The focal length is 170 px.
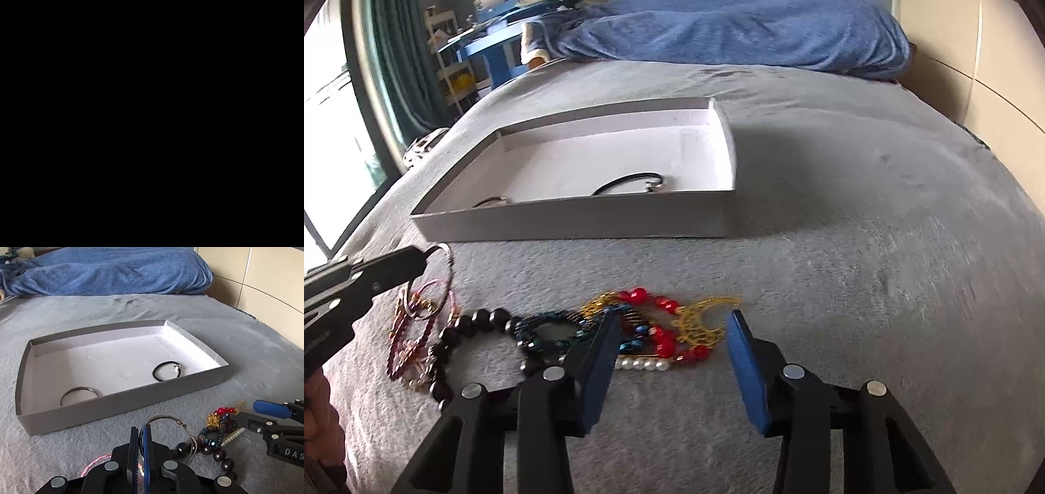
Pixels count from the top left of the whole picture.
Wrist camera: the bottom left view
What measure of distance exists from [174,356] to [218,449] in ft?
0.623

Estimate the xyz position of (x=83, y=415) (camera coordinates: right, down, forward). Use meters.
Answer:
(-0.071, 0.045, 0.163)

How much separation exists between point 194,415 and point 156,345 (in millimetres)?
178

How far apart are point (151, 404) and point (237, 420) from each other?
0.108 meters

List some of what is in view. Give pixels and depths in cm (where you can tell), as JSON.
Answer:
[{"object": "thin silver wire bangle", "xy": [169, 421]}, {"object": "grey box", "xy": [74, 414], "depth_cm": 15.7}]

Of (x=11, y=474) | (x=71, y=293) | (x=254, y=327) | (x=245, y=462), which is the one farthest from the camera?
(x=71, y=293)

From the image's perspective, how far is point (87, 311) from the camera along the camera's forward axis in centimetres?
50.6

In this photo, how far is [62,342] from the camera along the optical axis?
28.7cm

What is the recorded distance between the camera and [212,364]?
0.928 ft

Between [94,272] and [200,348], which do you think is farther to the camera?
[94,272]

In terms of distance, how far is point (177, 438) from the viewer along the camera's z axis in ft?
0.576

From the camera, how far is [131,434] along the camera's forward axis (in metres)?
0.103

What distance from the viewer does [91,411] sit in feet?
0.547

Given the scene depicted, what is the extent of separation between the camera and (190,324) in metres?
0.516

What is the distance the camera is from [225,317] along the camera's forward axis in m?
0.692

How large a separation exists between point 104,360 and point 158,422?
0.481 feet

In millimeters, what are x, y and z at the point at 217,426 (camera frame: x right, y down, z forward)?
(79, 65, 189)

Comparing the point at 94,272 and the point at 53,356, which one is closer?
the point at 53,356
